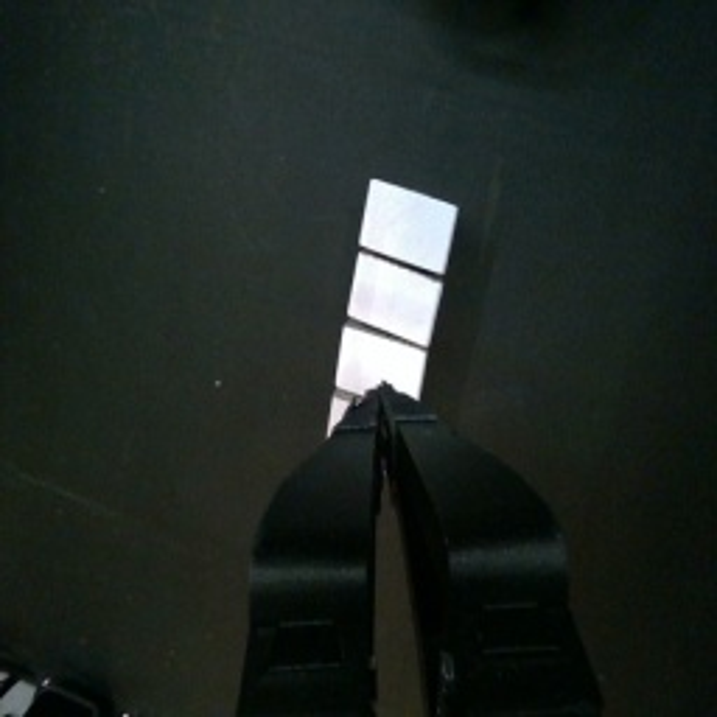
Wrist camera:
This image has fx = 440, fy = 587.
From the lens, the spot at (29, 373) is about 26.3 centimetres away.
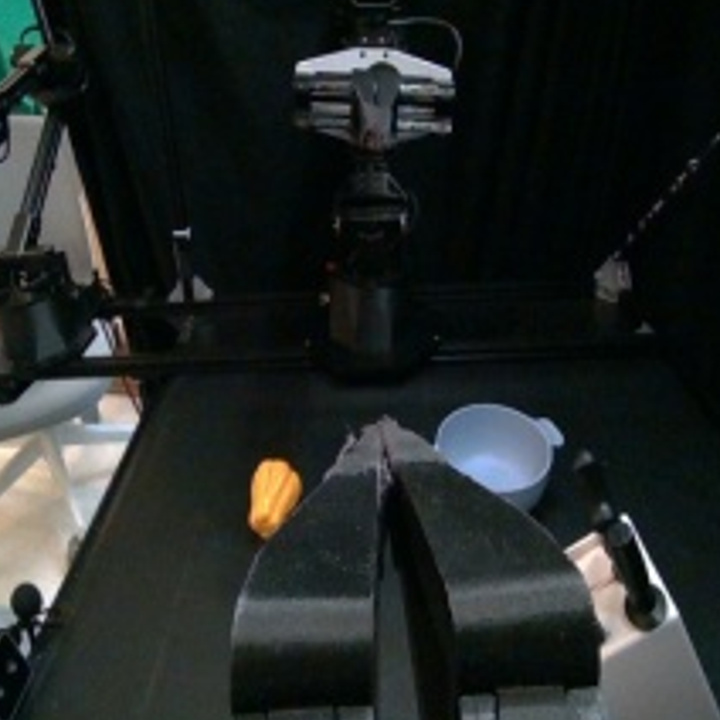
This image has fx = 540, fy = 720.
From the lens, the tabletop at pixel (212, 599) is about 48.7 centimetres away.
